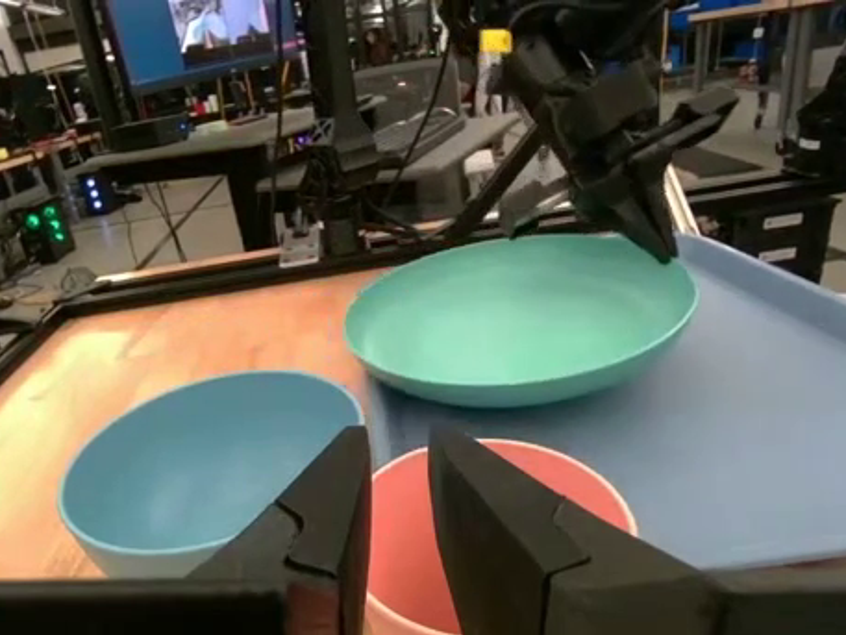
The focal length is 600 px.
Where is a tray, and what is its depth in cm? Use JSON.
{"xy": [752, 443], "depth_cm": 33.8}
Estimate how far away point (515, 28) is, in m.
0.46
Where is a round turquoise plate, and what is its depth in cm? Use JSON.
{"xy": [510, 323], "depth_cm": 51.5}
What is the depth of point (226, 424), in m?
0.39
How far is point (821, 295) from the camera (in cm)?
42.8
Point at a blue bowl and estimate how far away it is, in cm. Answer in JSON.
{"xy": [180, 471], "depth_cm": 37.6}
